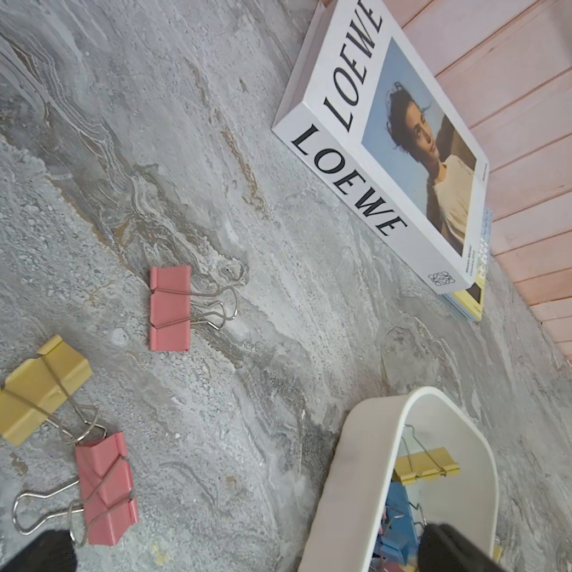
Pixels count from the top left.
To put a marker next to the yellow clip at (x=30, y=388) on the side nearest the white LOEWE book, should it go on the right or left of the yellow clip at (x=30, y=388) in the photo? Right
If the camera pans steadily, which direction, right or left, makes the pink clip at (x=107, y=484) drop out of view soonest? Right
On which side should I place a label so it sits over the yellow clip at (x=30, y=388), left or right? Left
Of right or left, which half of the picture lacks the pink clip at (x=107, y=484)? Right
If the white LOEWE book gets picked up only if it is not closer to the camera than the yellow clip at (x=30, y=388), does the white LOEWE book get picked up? Yes
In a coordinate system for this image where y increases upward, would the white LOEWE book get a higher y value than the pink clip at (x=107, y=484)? Yes
